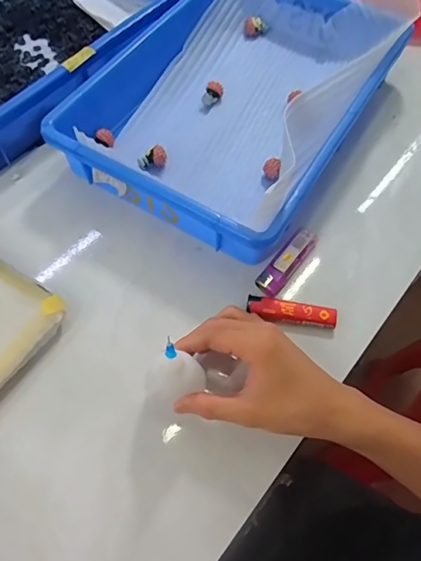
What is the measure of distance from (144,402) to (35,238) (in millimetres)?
201

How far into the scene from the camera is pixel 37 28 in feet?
1.861

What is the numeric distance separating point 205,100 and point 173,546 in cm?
44.3

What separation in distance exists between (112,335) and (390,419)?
0.753 feet

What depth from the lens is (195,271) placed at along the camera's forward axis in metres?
0.408

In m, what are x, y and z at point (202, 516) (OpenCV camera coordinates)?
(-0.005, 0.168, 0.301)

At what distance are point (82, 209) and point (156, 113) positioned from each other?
153mm

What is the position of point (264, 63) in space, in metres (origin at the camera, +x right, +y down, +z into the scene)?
(0.068, -0.270, 0.561)

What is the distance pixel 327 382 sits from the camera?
311 mm

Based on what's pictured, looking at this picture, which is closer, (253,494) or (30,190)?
(253,494)

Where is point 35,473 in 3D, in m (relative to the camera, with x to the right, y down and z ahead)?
(-0.128, 0.141, 0.311)

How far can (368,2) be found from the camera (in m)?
0.521

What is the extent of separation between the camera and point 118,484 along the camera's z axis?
1.015 ft

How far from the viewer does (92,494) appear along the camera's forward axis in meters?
0.305

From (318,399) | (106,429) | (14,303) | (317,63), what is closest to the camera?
(318,399)

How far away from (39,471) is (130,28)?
18.29 inches

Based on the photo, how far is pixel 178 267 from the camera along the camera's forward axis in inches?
16.16

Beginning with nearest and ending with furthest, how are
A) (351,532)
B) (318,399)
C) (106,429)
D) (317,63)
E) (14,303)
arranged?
(318,399)
(106,429)
(14,303)
(351,532)
(317,63)

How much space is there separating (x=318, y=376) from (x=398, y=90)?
418mm

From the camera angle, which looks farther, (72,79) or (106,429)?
(72,79)

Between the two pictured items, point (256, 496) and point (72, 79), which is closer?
point (256, 496)

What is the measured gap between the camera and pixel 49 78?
0.451 metres

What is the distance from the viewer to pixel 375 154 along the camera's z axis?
1.628 ft
